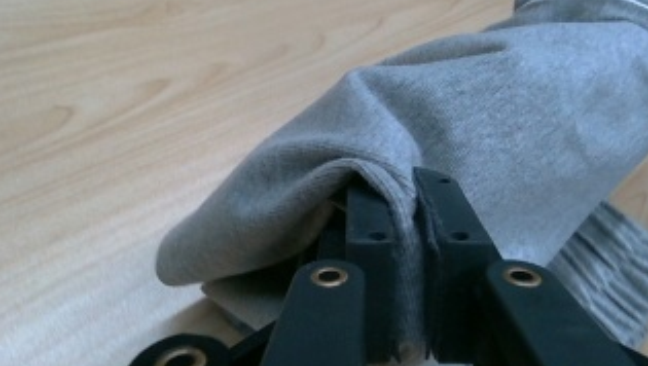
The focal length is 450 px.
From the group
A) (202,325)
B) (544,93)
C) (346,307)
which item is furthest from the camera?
(202,325)

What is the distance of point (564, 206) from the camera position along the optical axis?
0.14m

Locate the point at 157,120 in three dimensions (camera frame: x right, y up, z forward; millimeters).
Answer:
(-85, 32, 234)

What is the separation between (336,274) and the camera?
70 millimetres

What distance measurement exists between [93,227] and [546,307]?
7.17 inches

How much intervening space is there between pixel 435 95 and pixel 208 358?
8.5cm

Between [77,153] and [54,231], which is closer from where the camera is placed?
[54,231]

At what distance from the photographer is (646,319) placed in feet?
0.76

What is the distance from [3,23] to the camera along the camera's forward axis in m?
0.25

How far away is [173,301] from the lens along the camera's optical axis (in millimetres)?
181

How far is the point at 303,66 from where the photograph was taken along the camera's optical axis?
29.2cm

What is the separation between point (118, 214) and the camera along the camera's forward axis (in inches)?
7.76

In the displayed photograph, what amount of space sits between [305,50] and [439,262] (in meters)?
0.25

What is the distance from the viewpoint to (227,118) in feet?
0.81

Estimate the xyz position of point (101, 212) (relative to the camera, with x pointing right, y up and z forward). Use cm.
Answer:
(-9.4, -1.3, 19.6)

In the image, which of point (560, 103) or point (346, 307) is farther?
point (560, 103)

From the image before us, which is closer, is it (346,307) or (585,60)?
(346,307)

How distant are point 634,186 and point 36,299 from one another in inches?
14.17

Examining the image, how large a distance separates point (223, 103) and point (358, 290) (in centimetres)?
20.6

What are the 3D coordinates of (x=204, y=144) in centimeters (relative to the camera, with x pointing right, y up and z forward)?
(-6.0, 1.9, 23.2)

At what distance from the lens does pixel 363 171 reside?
88 mm

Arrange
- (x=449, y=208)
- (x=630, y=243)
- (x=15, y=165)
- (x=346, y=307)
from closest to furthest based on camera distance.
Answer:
(x=346, y=307) → (x=449, y=208) → (x=15, y=165) → (x=630, y=243)

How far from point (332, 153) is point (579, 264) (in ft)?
0.70
